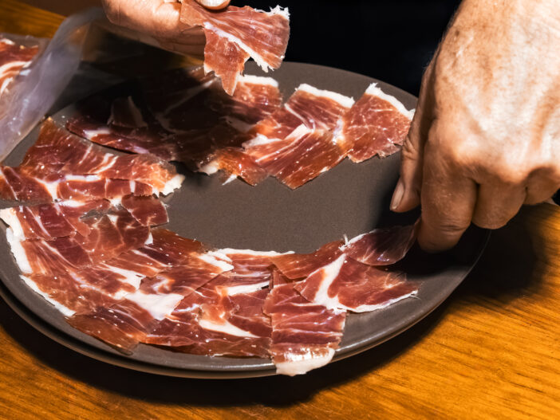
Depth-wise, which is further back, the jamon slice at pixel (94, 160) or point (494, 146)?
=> The jamon slice at pixel (94, 160)
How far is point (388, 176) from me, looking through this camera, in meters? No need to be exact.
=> 0.54 m
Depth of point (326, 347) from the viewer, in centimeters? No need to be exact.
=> 44 cm
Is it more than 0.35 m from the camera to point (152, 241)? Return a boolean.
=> True
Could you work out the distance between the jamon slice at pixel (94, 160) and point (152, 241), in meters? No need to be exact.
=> 0.07 m
